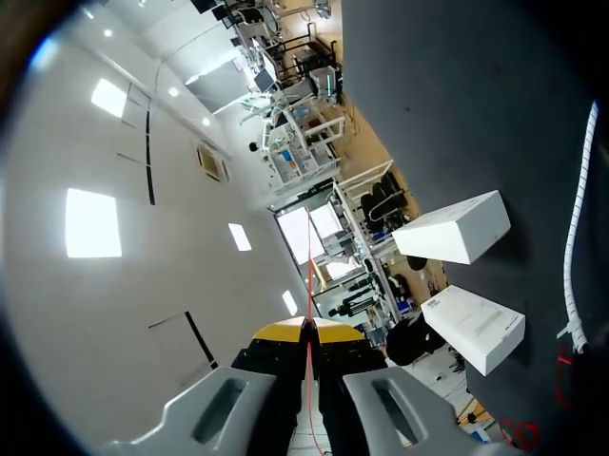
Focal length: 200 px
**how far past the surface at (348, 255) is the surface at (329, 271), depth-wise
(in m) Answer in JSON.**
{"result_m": 2.58}

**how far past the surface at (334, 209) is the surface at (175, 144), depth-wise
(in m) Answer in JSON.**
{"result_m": 0.43}

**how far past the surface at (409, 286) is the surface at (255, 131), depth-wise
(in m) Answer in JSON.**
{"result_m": 1.29}

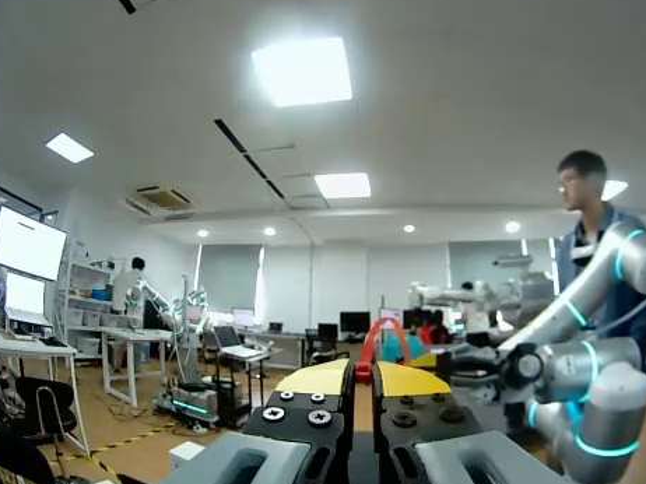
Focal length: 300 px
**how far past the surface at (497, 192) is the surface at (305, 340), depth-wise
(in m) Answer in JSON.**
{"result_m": 1.38}

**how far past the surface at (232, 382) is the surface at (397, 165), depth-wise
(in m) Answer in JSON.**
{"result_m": 0.61}

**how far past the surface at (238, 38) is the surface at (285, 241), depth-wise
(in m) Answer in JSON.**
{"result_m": 3.90}

